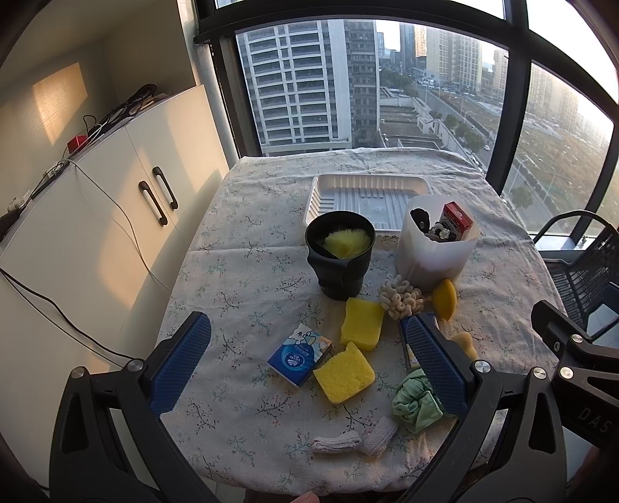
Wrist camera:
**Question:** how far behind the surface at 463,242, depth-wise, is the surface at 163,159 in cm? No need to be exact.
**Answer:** 24 cm

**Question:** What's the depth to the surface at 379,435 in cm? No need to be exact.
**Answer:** 20 cm

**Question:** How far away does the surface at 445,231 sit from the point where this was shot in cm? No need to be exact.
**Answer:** 30 cm

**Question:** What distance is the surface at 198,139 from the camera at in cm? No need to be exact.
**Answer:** 64 cm

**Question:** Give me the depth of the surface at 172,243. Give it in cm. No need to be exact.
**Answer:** 56 cm

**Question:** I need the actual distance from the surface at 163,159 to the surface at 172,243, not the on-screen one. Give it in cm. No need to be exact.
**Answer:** 22 cm

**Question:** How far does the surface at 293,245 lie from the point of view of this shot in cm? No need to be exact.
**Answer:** 45 cm

